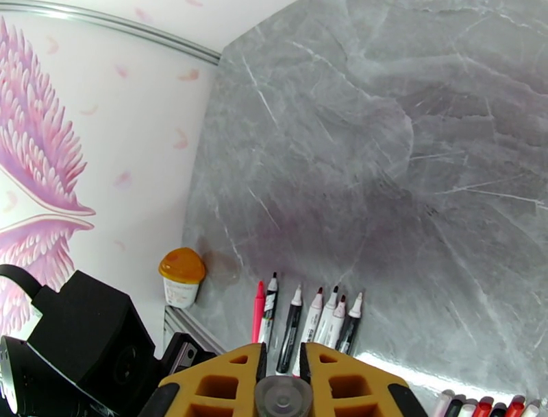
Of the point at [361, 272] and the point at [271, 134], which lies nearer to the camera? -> The point at [361, 272].
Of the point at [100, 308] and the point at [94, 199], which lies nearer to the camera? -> The point at [100, 308].
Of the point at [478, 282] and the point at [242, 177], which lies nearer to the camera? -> The point at [478, 282].
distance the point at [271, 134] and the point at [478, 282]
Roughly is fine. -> Roughly 38 cm.
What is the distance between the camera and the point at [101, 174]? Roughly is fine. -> Roughly 61 cm.
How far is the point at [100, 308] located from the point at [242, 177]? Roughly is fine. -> Roughly 45 cm.
